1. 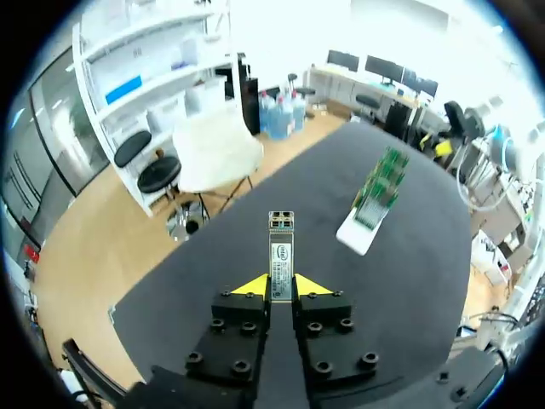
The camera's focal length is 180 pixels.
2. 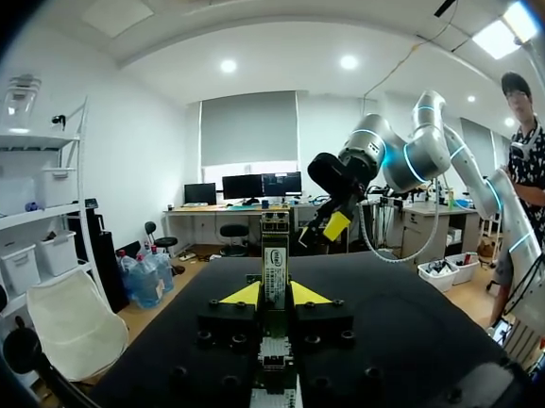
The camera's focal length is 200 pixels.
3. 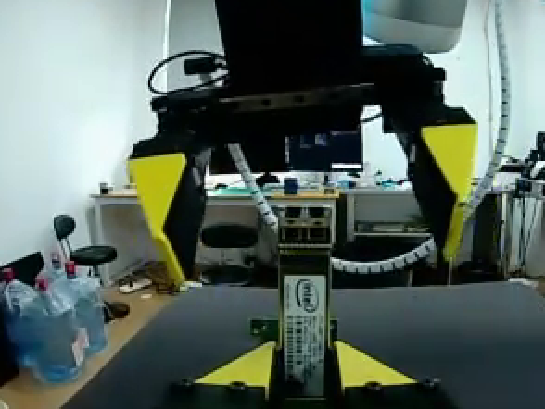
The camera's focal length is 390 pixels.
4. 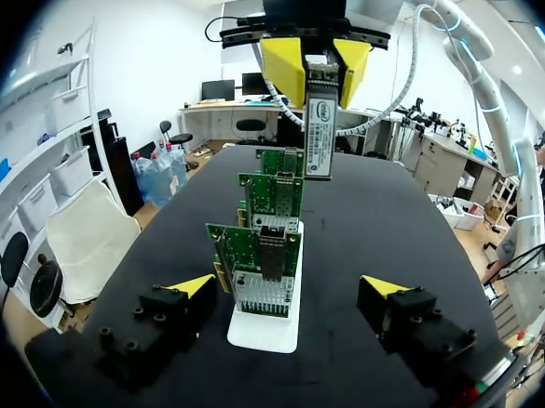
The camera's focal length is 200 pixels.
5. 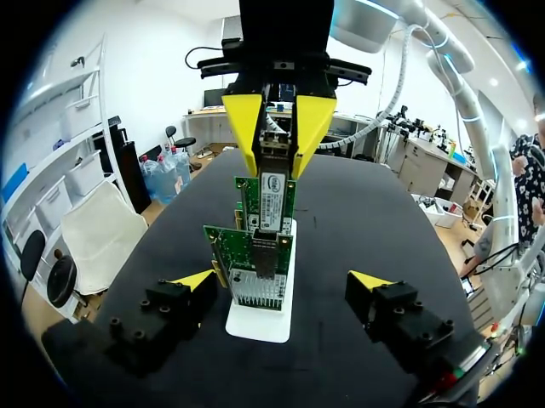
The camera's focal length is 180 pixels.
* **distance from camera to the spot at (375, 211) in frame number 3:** 112.3 inches
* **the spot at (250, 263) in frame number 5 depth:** 5.4 inches
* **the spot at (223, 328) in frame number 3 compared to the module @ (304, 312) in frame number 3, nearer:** the module @ (304, 312) in frame number 3
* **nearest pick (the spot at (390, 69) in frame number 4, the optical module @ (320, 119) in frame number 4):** the optical module @ (320, 119) in frame number 4
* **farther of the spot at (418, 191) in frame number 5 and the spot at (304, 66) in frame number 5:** the spot at (418, 191) in frame number 5
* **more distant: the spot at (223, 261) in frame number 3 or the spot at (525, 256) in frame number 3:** the spot at (223, 261) in frame number 3
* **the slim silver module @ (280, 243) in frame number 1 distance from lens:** 4.6 inches
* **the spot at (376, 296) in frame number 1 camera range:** 11.3 inches
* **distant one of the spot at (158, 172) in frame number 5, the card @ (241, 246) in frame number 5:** the spot at (158, 172) in frame number 5
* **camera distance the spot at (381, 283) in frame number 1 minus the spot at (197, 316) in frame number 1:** 1.9 inches
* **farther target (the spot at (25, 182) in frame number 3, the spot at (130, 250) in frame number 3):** the spot at (130, 250) in frame number 3
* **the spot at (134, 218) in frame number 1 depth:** 50.0 inches
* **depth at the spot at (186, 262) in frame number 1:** 12.7 inches
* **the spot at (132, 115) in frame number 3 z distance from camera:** 128.5 inches
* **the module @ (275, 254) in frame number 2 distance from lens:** 4.6 inches
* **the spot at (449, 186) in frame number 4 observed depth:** 54.6 inches
